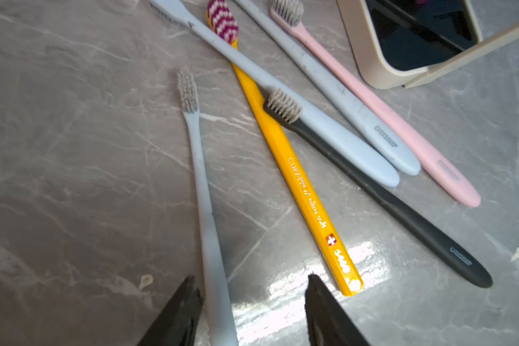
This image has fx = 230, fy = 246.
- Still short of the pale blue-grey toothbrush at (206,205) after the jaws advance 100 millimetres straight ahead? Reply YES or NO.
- NO.
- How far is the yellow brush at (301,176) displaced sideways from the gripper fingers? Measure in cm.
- Right: 2.8 centimetres.
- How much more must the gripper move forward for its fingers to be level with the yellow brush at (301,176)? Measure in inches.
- 2.1 inches.
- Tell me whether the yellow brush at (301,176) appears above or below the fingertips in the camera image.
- Above.
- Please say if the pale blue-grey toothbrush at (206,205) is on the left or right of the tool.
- Left.
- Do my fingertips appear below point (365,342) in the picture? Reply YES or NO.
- NO.
